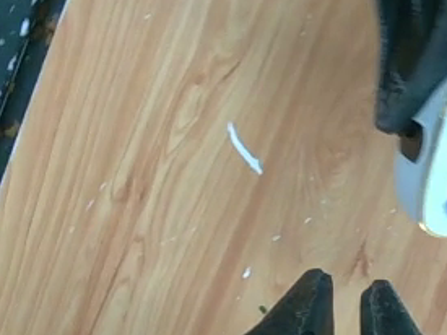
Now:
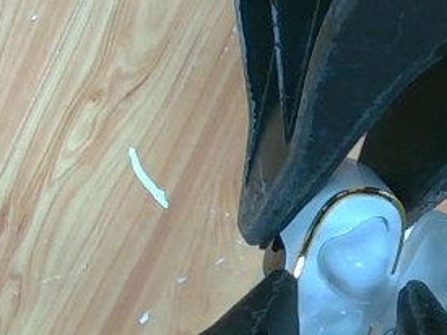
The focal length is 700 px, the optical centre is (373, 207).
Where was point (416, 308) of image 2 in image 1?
on the gripper
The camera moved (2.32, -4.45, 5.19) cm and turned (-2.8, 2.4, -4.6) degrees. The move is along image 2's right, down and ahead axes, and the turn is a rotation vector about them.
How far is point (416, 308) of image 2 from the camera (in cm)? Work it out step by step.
In image 1: it moves with the camera, so can't triangulate
Depth ≈ 12.2 cm
